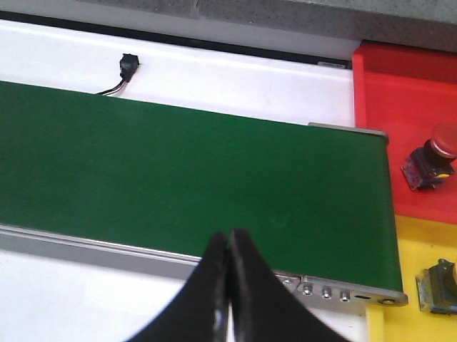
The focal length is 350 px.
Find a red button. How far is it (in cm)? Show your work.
Position in the image: (445, 131)
Edge pixels: (444, 122), (444, 152)
Size in the image = 152 − 122 = 30 px
Real size ≈ 3.0 cm
Depth = focal length × real size ÷ size in the image = 350 × 3.0 ÷ 30 = 35.0 cm
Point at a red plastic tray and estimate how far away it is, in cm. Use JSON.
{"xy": [405, 85], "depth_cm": 47.9}
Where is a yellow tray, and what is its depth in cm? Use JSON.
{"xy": [425, 241], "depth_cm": 35.3}
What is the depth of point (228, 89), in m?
0.47
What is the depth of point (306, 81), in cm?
48.1
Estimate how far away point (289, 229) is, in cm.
28.7
